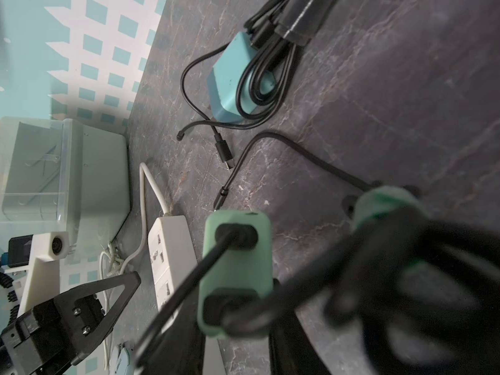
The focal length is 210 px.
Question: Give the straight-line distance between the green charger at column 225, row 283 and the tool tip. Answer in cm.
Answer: 2 centimeters

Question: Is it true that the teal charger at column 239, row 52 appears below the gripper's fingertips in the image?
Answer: no

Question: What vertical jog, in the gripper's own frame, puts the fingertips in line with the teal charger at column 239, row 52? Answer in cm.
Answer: up: 10 centimeters

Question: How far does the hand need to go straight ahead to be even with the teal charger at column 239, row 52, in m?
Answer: 0.10 meters

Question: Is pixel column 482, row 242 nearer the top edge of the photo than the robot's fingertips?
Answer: yes

